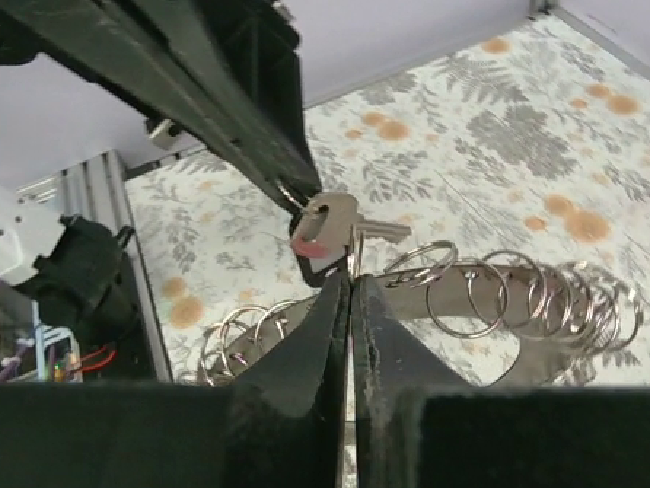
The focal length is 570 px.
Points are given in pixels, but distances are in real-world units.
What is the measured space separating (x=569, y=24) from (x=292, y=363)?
92.5cm

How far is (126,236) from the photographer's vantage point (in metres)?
0.662

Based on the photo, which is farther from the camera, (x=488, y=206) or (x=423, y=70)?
(x=423, y=70)

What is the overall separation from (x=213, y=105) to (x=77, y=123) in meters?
0.692

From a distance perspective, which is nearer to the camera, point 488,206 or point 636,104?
point 488,206

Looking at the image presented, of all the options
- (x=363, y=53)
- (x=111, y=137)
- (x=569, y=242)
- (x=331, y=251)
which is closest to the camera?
(x=331, y=251)

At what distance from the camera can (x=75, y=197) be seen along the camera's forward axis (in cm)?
78.6

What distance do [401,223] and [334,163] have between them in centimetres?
13.8

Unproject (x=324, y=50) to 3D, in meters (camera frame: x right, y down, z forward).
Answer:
(-0.001, -0.294, 0.852)

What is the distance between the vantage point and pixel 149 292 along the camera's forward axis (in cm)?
66.4

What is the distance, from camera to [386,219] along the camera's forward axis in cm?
66.9

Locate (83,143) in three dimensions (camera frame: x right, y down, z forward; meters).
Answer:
(-0.341, -0.143, 0.817)

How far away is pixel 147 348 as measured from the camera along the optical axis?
0.609 m

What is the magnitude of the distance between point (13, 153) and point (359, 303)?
0.807 metres

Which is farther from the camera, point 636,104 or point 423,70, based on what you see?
point 423,70

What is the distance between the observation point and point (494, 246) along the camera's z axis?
61.9cm

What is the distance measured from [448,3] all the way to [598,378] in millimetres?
618

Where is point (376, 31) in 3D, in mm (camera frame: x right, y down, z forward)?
(80, -327, 857)

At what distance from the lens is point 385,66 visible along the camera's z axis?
2.980ft

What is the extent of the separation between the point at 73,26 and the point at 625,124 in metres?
0.698

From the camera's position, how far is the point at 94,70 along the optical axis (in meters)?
0.186

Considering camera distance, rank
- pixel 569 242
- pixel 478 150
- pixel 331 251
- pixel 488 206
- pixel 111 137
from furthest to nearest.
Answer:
pixel 111 137 → pixel 478 150 → pixel 488 206 → pixel 569 242 → pixel 331 251

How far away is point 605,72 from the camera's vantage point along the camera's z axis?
2.505ft
